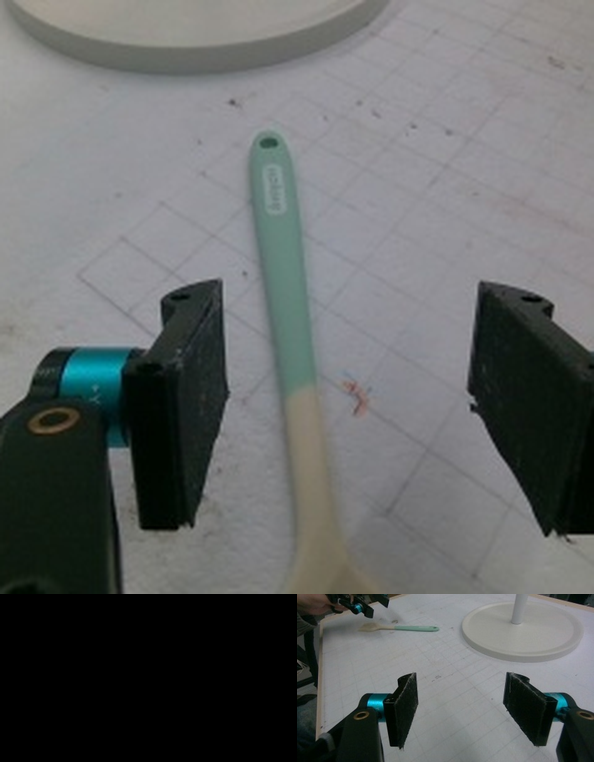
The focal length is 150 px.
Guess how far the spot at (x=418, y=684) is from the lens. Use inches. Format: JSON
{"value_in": 8.7}
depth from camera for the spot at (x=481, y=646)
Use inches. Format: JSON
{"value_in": 9.9}
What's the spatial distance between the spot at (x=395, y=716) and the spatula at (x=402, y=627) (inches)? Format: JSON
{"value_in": 12.5}
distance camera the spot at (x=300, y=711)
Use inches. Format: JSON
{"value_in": 12.4}
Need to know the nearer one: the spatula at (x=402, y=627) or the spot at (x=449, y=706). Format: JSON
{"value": "spot at (x=449, y=706)"}
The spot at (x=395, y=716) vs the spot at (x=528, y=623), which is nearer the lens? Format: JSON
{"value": "spot at (x=395, y=716)"}
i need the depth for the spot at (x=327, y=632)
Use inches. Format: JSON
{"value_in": 15.3}
